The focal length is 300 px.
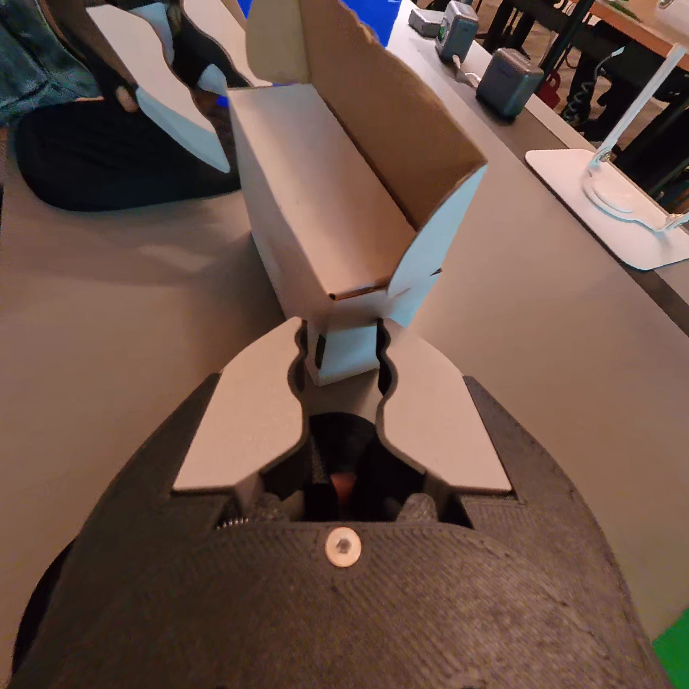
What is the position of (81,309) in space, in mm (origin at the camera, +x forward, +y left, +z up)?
(198, 175, 23)

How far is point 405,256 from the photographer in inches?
4.27

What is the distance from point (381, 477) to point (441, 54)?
28.08 inches

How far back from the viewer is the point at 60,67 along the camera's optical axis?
217mm

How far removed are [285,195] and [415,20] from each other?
0.732m

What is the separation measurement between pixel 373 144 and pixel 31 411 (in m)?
0.230

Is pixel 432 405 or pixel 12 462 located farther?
pixel 12 462

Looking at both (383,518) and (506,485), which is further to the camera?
(383,518)

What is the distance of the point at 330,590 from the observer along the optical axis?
0.149ft

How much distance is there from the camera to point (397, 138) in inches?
4.80

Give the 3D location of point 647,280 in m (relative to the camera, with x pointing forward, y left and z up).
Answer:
(0.346, -0.352, 0.074)

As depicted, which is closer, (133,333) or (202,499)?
(202,499)

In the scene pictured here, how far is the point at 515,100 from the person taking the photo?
17.77 inches

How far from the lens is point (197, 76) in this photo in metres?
0.210

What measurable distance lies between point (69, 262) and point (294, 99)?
0.191 meters

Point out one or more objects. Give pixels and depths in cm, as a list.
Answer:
- worktop (122, 293): 20.9 cm

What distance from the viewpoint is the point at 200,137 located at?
0.176 meters

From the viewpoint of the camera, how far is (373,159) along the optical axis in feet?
0.467
